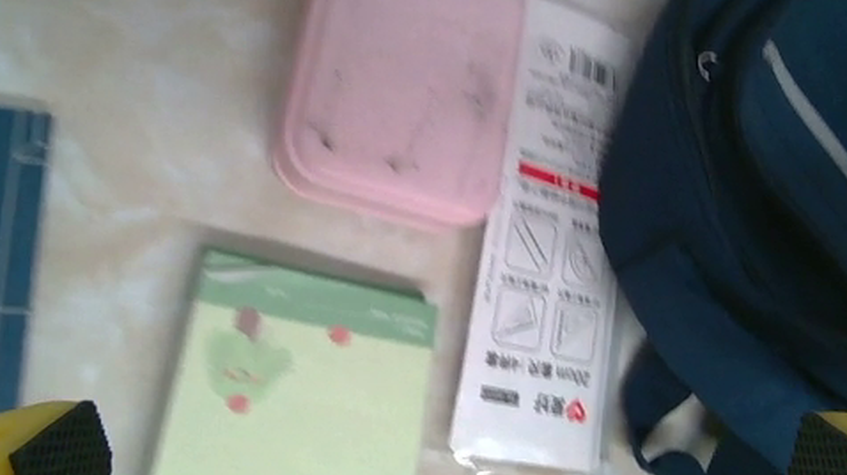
Q: If I'm facing the camera, should I look to my left or right of the white packet at (x=544, y=289) to find the green notepad at (x=287, y=451)?
A: Right
Q: Would moving the gripper leftward in the image take it from the green notepad at (x=287, y=451) toward the white packet at (x=544, y=289)?
A: No
